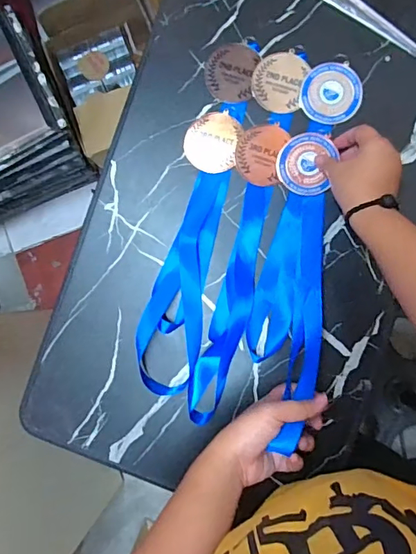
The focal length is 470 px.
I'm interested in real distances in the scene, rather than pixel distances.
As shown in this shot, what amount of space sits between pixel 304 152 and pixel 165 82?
200mm

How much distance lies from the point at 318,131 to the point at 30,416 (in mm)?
509

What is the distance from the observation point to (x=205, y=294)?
23.55 inches

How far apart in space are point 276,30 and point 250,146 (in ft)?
0.53

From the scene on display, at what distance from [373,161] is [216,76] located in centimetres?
23.2

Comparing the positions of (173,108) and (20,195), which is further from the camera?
(20,195)

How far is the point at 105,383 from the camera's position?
1.993 ft

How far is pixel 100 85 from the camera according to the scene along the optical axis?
3.995ft

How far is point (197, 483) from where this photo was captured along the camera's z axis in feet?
1.48

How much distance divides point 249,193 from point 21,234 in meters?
0.94

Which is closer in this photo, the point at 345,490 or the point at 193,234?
the point at 345,490

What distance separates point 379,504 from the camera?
0.34m

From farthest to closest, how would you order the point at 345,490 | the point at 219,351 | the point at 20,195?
the point at 20,195
the point at 219,351
the point at 345,490

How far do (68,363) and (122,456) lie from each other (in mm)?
136

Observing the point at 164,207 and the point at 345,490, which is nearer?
the point at 345,490

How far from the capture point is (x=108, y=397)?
1.990ft

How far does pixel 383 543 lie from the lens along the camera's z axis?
0.29 meters

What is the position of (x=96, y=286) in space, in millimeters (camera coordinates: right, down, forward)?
(-143, 12, 605)

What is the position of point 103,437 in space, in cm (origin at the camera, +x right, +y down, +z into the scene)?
(-13.2, 20.2, 60.4)

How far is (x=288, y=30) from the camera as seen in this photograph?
596mm

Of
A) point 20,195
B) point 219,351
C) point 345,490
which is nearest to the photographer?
point 345,490

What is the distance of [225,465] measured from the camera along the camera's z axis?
1.539 ft

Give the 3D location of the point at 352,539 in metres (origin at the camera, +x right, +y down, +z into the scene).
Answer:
(0.091, 0.166, 0.312)
